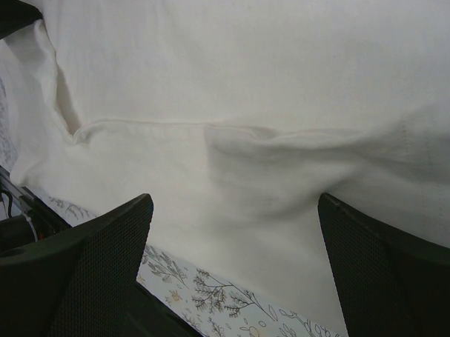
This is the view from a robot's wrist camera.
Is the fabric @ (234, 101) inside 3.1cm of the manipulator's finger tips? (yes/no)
no

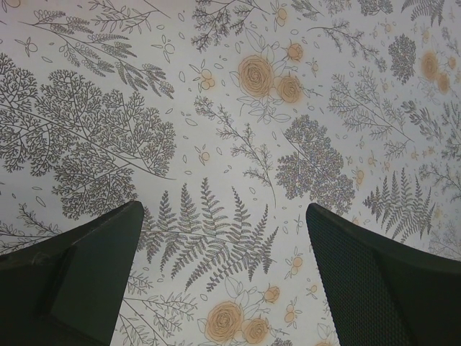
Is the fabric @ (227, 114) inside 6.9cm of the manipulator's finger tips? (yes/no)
no

